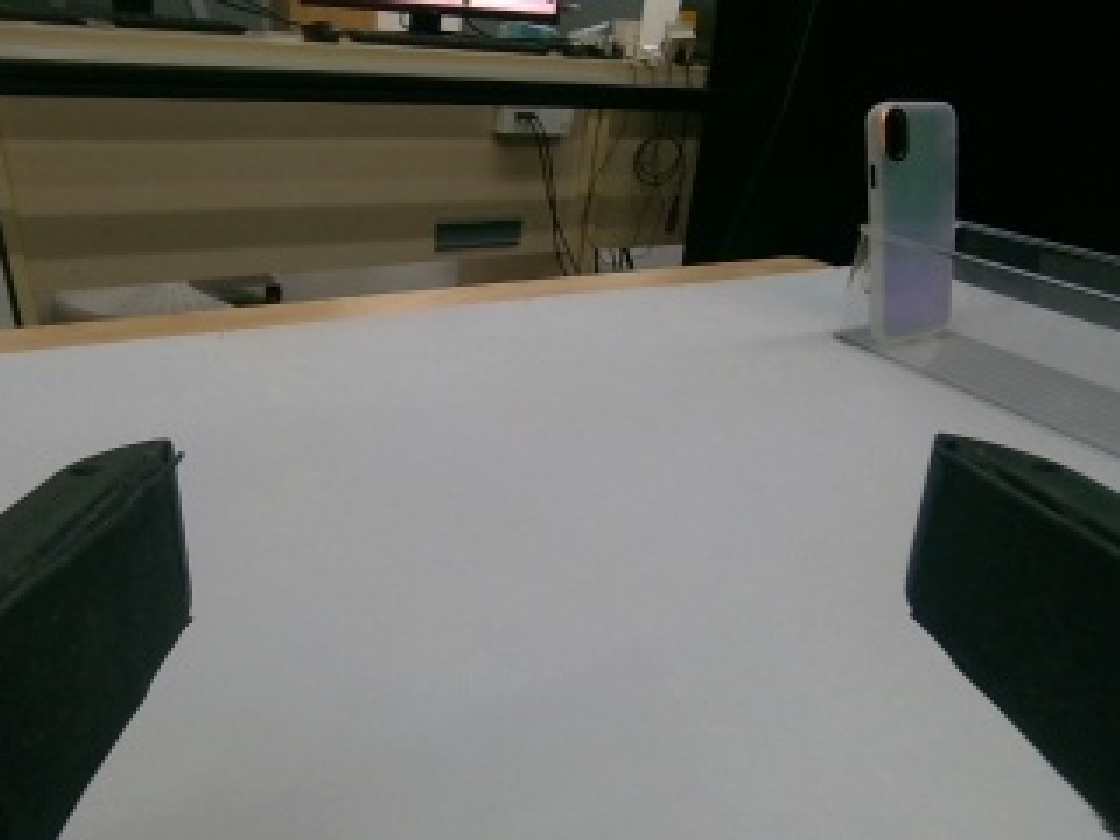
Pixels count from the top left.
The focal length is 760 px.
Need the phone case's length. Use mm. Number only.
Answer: 151
